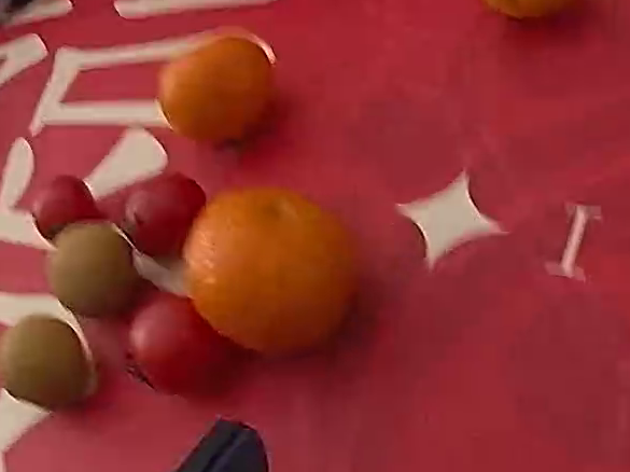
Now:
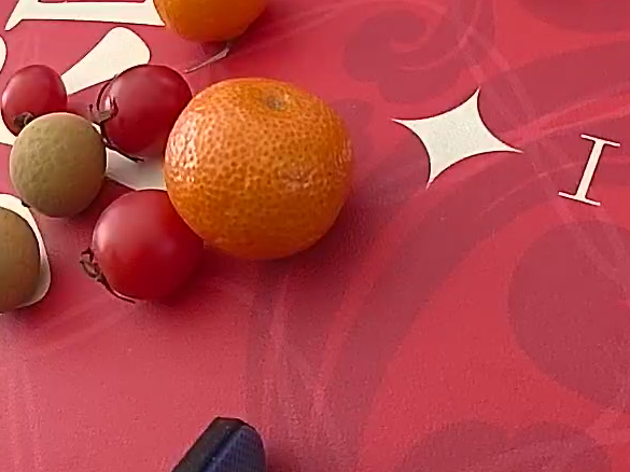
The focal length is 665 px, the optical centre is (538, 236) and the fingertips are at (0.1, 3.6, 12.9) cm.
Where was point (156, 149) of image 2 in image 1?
[178, 253]
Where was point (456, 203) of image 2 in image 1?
[452, 285]
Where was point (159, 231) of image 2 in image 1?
[188, 332]
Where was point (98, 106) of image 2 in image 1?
[122, 215]
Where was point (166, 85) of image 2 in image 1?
[181, 194]
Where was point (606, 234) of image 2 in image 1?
[591, 305]
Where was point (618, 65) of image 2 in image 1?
[600, 131]
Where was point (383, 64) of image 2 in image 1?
[381, 152]
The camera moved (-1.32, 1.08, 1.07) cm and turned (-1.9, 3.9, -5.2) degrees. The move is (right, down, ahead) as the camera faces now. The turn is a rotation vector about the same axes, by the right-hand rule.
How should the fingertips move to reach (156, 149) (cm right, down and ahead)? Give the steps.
Match in image 1: (178, 253)
Lens distortion: too large to triangulate
Estimated depth ≈ 14.2 cm
Right of the camera ≈ -9.3 cm
Down from the camera ≈ -2.1 cm
From the fingertips = (right, down, depth) - fingertips = (-9.3, -2.1, 14.2) - (0.1, 3.6, 12.9) = (-9.4, -5.7, 1.3) cm
Between the fingers? no
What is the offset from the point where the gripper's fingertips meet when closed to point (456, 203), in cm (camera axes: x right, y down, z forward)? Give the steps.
Match in image 1: (452, 285)
Lens distortion: small
With the camera's turn undone = (452, 285) rotated by (1.9, -3.9, 5.2) degrees = (403, 253)
Parallax in x = 403 - 456 = -53 px
Pixels from centre = 403 - 538 = -135 px
Depth = (focal length × move right - pixels from centre × move ahead) / parallax = (665 × (-1.32) - (-135) × 1.07) / (-53) = (-877.8 - (-144.45)) / (-53) = -733.35 / (-53) = 13.8 cm
Right of the camera = (x - centre x) × depth / focal length = (456 - 538) × 13.8 / 665 = -1.7 cm
Down from the camera = (y - centre y) × depth / focal length = (203 - 236) × 13.8 / 665 = -0.7 cm
From the fingertips = (right, down, depth) - fingertips = (-1.7, -0.7, 13.8) - (0.1, 3.6, 12.9) = (-1.8, -4.3, 0.9) cm
Between the fingers? no
